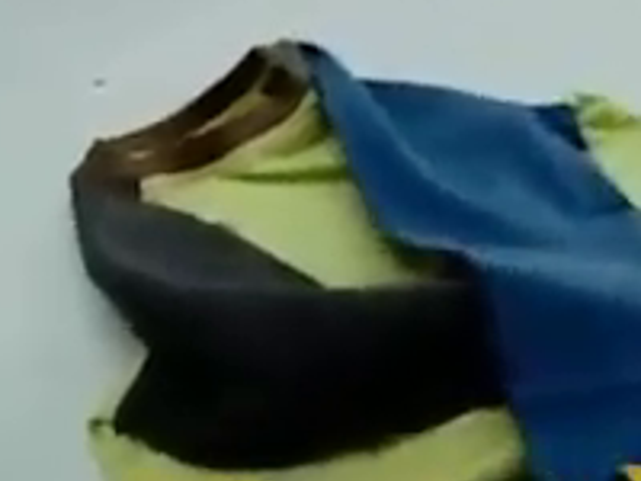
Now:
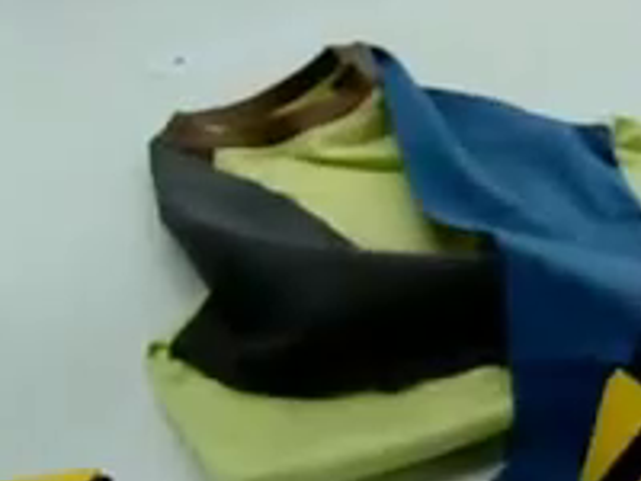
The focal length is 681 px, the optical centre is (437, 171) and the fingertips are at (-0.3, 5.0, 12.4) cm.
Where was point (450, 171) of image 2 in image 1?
[404, 176]
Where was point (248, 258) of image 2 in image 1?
[188, 306]
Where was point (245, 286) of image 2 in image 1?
[188, 341]
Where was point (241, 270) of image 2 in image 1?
[182, 322]
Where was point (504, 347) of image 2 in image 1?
[500, 385]
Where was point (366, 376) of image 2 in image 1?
[345, 434]
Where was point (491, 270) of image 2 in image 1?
[470, 295]
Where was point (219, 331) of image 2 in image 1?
[166, 398]
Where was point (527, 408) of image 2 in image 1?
[536, 455]
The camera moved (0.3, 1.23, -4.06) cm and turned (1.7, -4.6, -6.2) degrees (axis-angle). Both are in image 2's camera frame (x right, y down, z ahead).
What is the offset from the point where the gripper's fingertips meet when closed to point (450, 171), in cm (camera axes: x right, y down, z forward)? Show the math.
Match in image 1: (404, 176)
Lens distortion: small
Corrected for the turn = (404, 176) rotated by (-1.7, 4.6, 6.2) degrees = (457, 196)
Disparity in y = 196 - 171 = 25 px
Pixels from centre = 196 - 171 = 25 px
Depth = (focal length · move down - pixels from centre · move ahead) / disparity = (681 · 1.23 - 25 · (-4.06)) / 25 = (837.63 - (-101.5)) / 25 = 939.13 / 25 = 37.6 cm
Right of the camera = (x - centre x) · depth / focal length = (450 - 437) · 37.6 / 681 = 0.7 cm
Down from the camera = (y - centre y) · depth / focal length = (171 - 171) · 37.6 / 681 = 0.0 cm
From the fingertips = (right, down, depth) - fingertips = (0.7, 0.0, 37.6) - (-0.3, 5.0, 12.4) = (1.0, -5.0, 25.2) cm
If I closed now, would that point be between the fingertips? no
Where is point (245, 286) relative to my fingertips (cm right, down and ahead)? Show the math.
Match in image 1: (188, 341)
Lens distortion: too large to triangulate
Depth by eye ≈ 27.4 cm
Right of the camera ≈ -8.0 cm
Down from the camera ≈ 4.8 cm
From the fingertips = (right, down, depth) - fingertips = (-8.0, 4.8, 27.4) - (-0.3, 5.0, 12.4) = (-7.7, -0.2, 15.0) cm
If I closed now, would that point be between the fingertips? no
